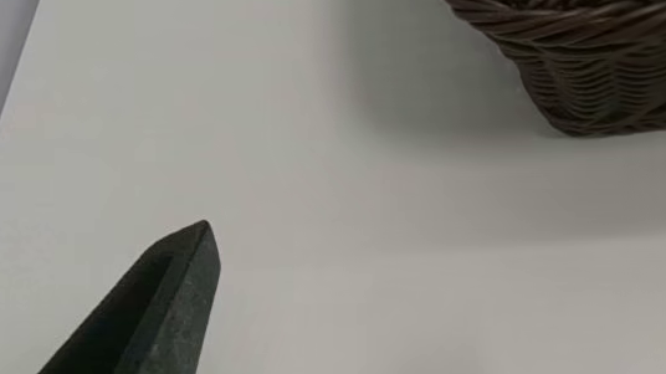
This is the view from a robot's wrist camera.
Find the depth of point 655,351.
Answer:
0.265 meters
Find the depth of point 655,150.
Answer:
0.314 meters
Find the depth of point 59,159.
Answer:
0.391 meters
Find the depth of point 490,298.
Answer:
0.294 meters
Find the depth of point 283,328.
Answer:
0.309 meters
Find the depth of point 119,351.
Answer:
0.094 meters
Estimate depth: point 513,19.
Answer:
0.236 meters
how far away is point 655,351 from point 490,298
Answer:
0.063 meters
